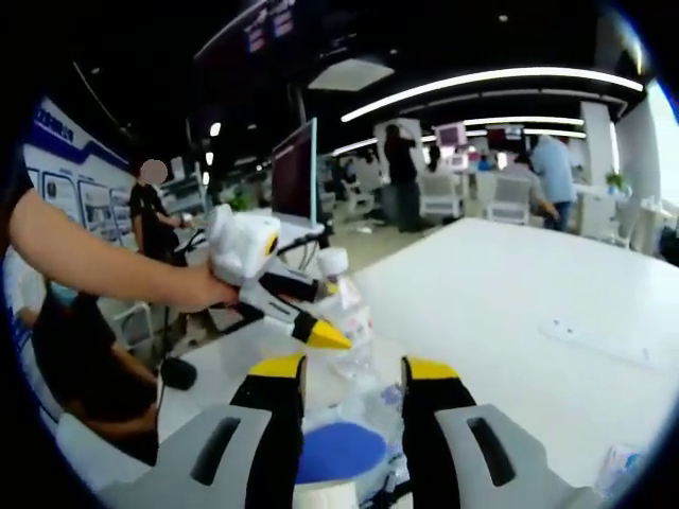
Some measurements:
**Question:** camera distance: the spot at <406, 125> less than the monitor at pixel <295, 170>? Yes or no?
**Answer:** no

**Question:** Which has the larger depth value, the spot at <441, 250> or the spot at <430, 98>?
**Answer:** The spot at <430, 98>.

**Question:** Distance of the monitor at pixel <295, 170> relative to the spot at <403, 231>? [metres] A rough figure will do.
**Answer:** Roughly 3.0 meters.

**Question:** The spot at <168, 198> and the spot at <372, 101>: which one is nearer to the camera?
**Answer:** Going with the spot at <168, 198>.

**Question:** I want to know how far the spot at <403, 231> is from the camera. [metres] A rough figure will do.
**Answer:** Depth: 3.3 meters.

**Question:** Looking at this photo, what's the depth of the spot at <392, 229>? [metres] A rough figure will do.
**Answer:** The spot at <392, 229> sits about 3.6 meters away.

